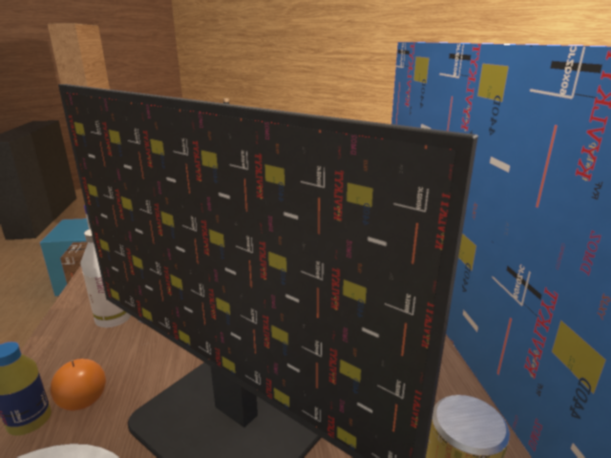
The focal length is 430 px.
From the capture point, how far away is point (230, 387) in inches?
21.01

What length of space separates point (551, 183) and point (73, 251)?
1.84 meters

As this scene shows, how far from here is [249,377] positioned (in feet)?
1.57

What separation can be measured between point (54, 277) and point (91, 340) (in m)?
1.90

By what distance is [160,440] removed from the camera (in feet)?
1.73

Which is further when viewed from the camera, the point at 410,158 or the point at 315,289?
the point at 315,289

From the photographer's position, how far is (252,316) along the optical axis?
0.44m

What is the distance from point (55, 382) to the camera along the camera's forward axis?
560 mm

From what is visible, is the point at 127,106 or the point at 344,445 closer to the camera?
the point at 344,445

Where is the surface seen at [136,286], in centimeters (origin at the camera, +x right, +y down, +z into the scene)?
(-23.0, 7.9, 58.3)

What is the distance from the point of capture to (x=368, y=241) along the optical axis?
317 mm

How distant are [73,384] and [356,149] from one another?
496 millimetres

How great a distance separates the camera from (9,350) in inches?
20.57

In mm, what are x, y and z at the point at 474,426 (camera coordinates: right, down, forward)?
(168, 196, 427)

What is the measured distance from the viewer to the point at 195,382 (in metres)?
0.62

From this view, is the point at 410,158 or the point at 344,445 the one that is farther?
the point at 344,445

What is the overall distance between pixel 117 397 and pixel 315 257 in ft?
1.40
